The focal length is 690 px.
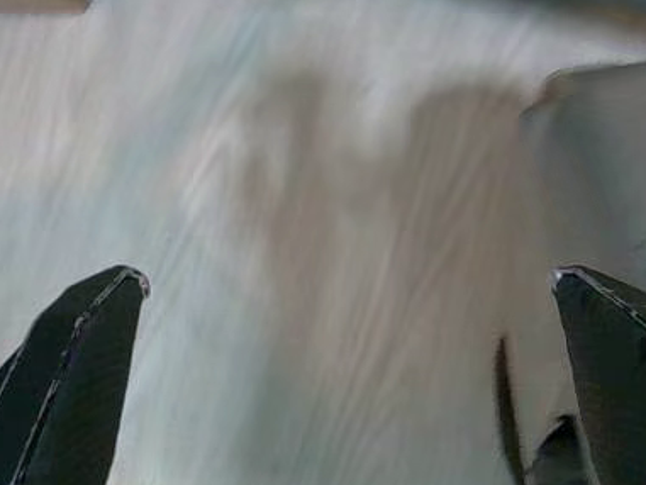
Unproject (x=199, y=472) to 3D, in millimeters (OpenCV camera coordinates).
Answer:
(-99, 183, 562)

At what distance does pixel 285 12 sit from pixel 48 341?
52.9cm

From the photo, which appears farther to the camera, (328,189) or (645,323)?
(328,189)

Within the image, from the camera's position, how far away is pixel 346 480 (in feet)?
1.792

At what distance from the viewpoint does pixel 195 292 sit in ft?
1.858

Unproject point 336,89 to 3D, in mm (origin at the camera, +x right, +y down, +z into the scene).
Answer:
(11, -126, 562)

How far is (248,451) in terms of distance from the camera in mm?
558

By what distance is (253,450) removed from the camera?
21.93 inches

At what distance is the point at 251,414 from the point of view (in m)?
0.558

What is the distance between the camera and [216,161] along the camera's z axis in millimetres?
570

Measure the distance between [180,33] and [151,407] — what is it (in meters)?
0.315

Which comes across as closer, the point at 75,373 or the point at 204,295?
the point at 75,373

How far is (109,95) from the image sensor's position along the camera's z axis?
586 millimetres

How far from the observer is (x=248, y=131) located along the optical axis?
0.569 meters

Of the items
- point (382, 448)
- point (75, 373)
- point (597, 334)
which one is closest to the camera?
point (75, 373)

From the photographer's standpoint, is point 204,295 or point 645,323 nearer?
point 645,323

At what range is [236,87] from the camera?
57.2 cm

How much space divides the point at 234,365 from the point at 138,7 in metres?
0.318

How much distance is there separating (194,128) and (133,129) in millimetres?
54

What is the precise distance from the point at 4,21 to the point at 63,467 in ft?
2.077

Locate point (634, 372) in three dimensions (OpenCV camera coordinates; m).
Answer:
(0.039, 0.016, 0.088)

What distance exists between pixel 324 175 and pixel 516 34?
0.190 metres

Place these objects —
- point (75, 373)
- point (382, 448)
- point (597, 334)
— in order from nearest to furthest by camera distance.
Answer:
1. point (75, 373)
2. point (597, 334)
3. point (382, 448)
